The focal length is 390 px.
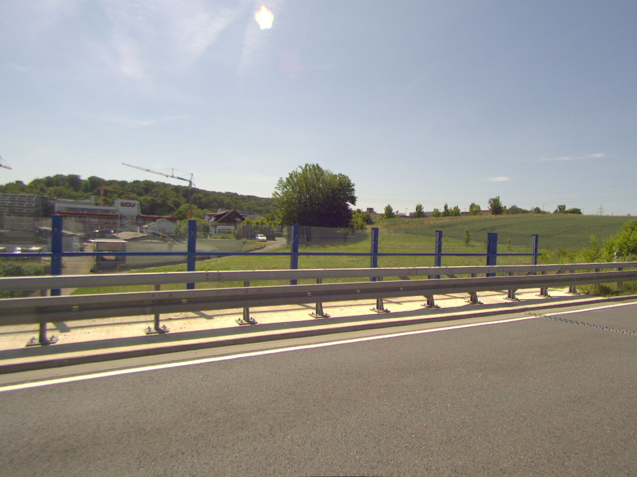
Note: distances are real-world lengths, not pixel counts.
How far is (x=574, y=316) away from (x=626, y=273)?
607 cm

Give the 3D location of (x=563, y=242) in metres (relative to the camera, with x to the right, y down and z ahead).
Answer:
(36.96, 0.56, 56.63)

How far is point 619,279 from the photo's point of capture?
39.0ft

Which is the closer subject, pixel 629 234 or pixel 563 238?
pixel 629 234

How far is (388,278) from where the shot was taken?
7.43 metres

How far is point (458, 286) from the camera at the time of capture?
8.25 m

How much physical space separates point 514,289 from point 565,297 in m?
1.23

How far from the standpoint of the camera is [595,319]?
7.07 meters

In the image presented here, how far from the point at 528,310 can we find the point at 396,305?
9.75 feet

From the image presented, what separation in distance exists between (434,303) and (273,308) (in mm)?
3419

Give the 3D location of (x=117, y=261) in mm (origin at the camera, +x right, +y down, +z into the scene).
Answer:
(-34100, 3734, 69508)

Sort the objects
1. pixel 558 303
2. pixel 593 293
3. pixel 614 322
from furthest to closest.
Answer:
1. pixel 593 293
2. pixel 558 303
3. pixel 614 322

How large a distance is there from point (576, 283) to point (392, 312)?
7.03 metres

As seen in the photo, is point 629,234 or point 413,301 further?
point 629,234

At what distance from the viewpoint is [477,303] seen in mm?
8184

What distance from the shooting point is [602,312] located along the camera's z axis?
25.7 feet

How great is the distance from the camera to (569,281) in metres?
10.7

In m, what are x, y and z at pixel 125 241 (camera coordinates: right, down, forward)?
(-33.24, 0.47, 70.25)

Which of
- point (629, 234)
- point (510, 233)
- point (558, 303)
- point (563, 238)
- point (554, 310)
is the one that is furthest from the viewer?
point (510, 233)

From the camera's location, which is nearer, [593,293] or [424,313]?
[424,313]

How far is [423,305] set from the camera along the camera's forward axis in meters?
7.94

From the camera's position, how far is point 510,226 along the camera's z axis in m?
74.5

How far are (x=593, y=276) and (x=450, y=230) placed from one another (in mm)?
67426
